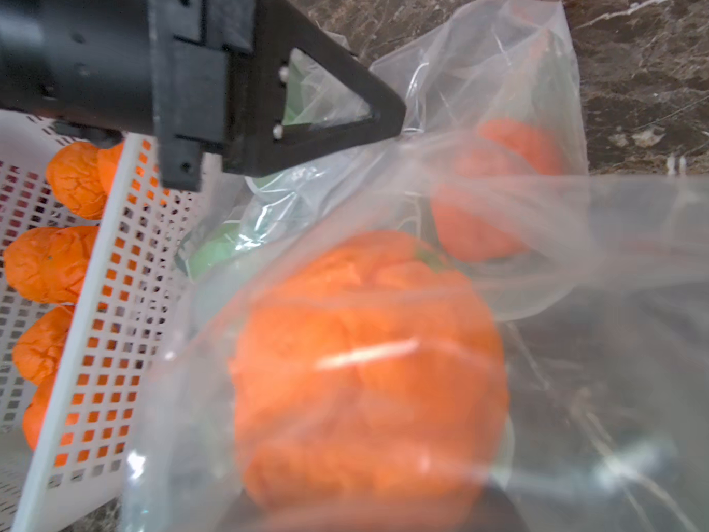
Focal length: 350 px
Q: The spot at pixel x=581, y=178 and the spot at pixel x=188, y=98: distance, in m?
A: 0.216 m
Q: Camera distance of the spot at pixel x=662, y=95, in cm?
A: 21.0 cm
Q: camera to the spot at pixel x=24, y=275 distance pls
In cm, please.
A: 33.6 cm
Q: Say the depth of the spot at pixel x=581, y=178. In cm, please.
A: 20.9 cm
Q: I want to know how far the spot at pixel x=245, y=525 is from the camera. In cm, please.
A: 6.7 cm
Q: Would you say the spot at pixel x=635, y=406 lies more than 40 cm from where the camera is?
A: no
